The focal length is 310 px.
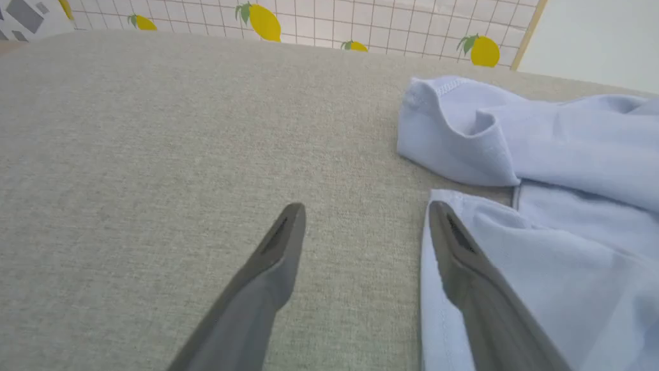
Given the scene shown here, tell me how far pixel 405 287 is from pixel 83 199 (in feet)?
0.593

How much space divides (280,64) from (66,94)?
0.177 m

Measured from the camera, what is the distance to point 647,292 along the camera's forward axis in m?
0.113

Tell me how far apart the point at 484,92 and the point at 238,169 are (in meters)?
0.185

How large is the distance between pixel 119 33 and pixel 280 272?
1.398 ft

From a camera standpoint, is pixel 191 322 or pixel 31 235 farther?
pixel 31 235

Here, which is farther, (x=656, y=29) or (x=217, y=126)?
(x=656, y=29)

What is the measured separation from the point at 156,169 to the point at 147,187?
0.014m

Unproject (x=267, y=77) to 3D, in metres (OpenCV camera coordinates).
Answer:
(-0.056, -0.099, 0.289)

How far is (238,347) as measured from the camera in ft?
0.214

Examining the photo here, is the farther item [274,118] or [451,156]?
[274,118]

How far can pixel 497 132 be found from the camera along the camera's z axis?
0.528 feet

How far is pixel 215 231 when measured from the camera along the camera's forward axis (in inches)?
6.55

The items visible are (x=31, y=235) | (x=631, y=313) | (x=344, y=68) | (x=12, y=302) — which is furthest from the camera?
(x=344, y=68)

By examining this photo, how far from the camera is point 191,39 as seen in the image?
36.4cm

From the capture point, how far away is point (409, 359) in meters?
0.128

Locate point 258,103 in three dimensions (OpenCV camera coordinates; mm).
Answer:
(-56, -65, 252)

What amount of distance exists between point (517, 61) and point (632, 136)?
0.748 m

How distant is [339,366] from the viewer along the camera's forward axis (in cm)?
12.6

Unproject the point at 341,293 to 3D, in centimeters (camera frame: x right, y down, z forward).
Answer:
(0.6, 5.1, 14.5)

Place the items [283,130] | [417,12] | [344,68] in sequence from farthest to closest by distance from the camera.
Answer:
[417,12] > [344,68] > [283,130]

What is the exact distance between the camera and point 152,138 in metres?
0.217

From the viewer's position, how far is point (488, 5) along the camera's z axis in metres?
0.727
